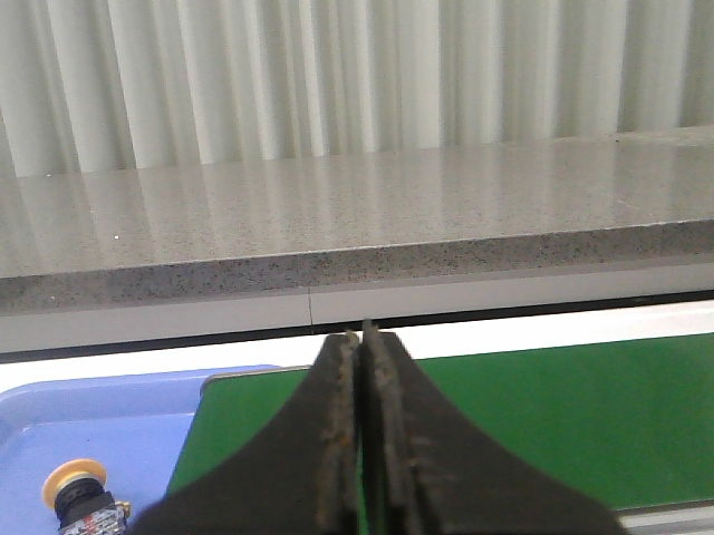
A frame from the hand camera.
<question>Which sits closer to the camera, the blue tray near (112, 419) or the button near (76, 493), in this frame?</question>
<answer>button</answer>
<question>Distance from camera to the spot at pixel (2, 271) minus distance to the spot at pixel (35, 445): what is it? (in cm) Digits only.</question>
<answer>13.0</answer>
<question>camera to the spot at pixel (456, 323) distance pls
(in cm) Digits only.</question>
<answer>58.3</answer>
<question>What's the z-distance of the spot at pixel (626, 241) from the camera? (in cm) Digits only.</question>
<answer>58.6</answer>
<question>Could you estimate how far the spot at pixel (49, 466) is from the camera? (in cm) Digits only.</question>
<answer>41.6</answer>
